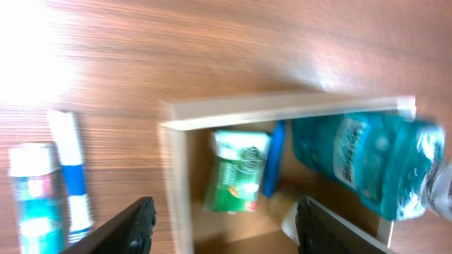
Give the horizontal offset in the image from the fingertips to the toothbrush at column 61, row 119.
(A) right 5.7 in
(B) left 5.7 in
(B) left 5.7 in

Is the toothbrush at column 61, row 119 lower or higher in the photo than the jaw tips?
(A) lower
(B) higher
(B) higher

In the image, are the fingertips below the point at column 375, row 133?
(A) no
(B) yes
(B) yes

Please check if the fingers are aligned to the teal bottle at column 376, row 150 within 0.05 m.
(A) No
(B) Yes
(A) No

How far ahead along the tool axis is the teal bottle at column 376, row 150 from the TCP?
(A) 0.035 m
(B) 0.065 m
(B) 0.065 m

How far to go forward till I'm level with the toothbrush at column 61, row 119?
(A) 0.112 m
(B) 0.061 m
(A) 0.112 m

